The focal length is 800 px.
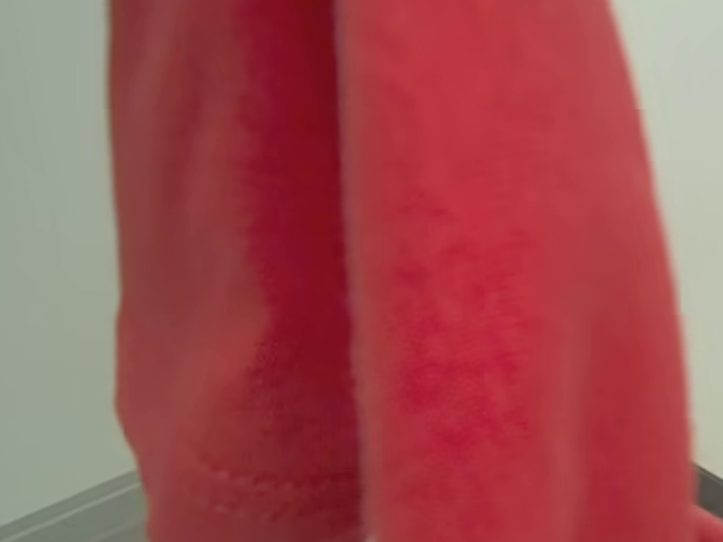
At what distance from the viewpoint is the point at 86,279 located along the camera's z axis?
75.0 cm

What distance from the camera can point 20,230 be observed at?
717 millimetres

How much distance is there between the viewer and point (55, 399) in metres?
0.760

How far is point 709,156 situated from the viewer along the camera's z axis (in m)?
0.660

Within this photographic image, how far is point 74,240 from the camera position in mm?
740

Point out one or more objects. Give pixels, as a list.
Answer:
- red jersey (491, 365)

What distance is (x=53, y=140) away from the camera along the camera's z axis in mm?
714
